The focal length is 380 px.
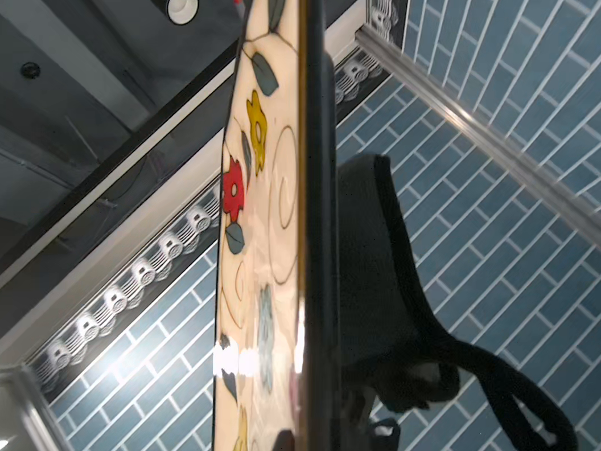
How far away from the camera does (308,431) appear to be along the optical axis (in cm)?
7.0

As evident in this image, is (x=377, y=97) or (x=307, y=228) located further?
(x=377, y=97)

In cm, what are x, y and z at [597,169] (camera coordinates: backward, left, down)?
(-61.5, -48.6, -8.6)

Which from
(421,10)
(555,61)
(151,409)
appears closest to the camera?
(555,61)

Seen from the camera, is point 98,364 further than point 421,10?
Yes

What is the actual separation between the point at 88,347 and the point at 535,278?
88.4 centimetres

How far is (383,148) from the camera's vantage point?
0.79 m

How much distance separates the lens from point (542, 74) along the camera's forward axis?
1.881 ft

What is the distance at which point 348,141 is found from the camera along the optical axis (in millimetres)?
800

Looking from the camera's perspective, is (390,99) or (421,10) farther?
(390,99)

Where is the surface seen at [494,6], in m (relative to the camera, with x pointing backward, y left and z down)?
(-0.559, -0.288, -0.302)

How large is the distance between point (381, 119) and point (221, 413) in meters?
0.71

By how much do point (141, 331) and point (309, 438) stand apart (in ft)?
2.61

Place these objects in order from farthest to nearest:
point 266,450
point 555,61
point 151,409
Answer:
1. point 151,409
2. point 555,61
3. point 266,450

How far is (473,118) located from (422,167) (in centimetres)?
13.5

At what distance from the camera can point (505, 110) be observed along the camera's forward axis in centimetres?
68.6

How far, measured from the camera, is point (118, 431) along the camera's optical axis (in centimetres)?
74.5

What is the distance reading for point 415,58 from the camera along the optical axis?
2.554 ft

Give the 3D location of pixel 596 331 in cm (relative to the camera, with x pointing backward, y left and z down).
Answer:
(-66.5, -52.4, 17.5)

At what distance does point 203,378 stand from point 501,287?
585 millimetres

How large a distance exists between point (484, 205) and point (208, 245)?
55.4cm

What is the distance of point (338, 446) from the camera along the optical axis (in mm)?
73

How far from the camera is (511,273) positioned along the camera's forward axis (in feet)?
2.31
